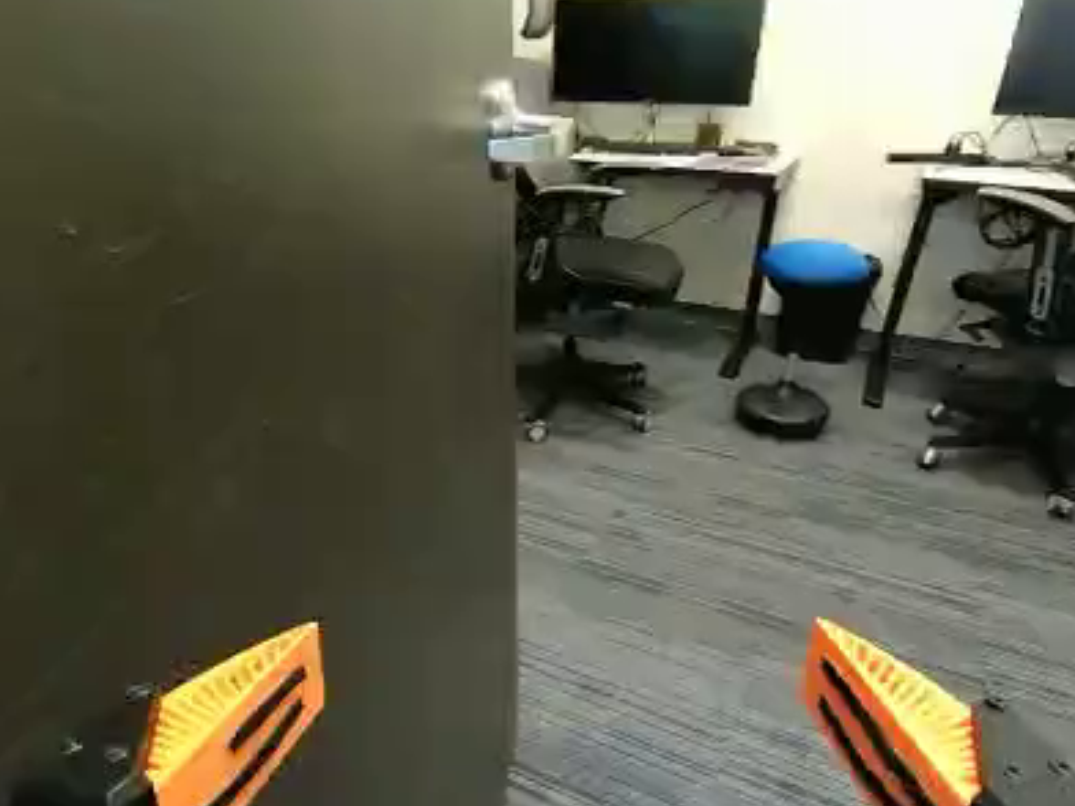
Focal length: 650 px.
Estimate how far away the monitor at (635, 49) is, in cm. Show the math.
Physical span: about 78.0 cm
Endpoints: (555, 49), (758, 49)
Apparent span = 758 - 555 = 203 px
Depth = focal length * physical span / apparent span = 650 * 78.0 / 203 = 249.8 cm
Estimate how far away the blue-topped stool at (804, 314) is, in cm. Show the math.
Physical span: about 61.9 cm
Endpoints: (762, 432), (831, 241)
Apparent span = sqrt((831 - 762)^2 + (432 - 241)^2) = 203 px
Depth = focal length * physical span / apparent span = 650 * 61.9 / 203 = 198.2 cm
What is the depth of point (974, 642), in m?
1.439
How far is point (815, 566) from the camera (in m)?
1.661
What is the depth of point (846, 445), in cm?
218.6
